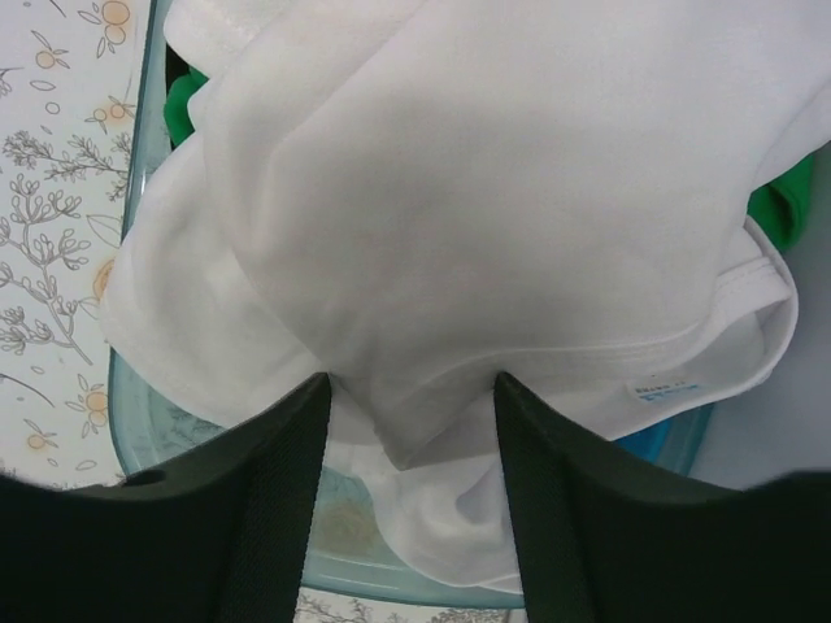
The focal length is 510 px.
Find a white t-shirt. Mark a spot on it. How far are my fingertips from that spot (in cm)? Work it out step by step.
Where the fingertips would meet: at (411, 383), depth ≈ 14.9 cm
White t-shirt: at (494, 195), depth ≈ 11.6 cm
Forward = object depth - fingertip depth = 11.6 - 14.9 = -3.3 cm
Right of the fingertips ≈ 1.9 cm
Down from the fingertips ≈ -4.7 cm
Distance = √(forward² + right² + down²) = √((-3.3)² + 1.9² + (-4.7)²) = 6.0 cm
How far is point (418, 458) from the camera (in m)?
0.170
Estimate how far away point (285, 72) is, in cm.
11.2
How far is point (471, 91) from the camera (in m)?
0.109
